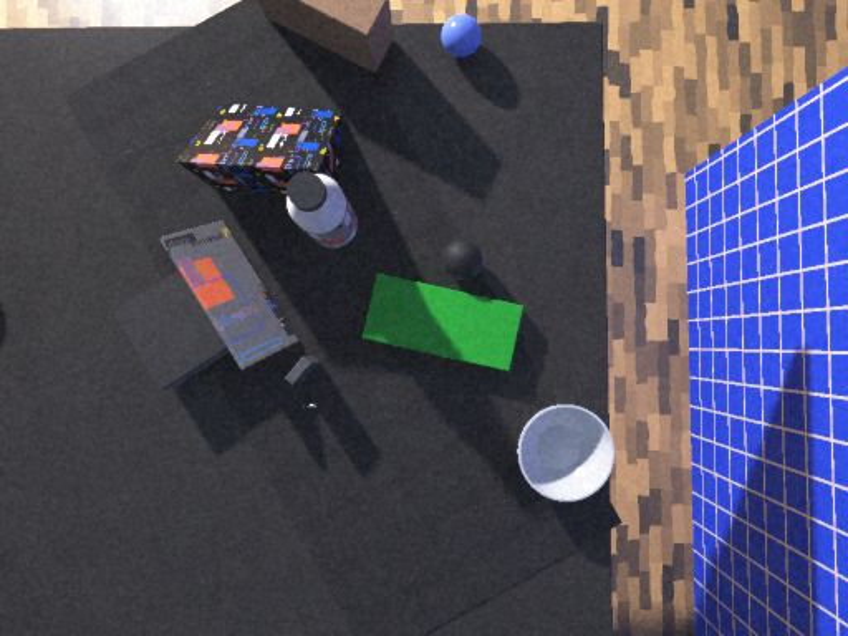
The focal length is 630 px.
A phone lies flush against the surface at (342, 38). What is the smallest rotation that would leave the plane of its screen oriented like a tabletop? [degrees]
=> about 90 deg
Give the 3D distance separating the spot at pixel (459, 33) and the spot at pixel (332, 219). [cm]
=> about 23.5 cm
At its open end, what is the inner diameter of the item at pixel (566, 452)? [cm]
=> about 8.7 cm
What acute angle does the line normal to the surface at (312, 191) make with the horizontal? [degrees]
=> about 89 deg
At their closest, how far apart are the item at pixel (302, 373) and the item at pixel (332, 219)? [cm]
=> about 11.1 cm
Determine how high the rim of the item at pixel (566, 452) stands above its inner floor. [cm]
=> about 3.4 cm
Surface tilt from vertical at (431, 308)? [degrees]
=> about 90 deg
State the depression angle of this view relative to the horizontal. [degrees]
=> about 88 deg
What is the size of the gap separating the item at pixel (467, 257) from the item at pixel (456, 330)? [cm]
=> about 1.1 cm
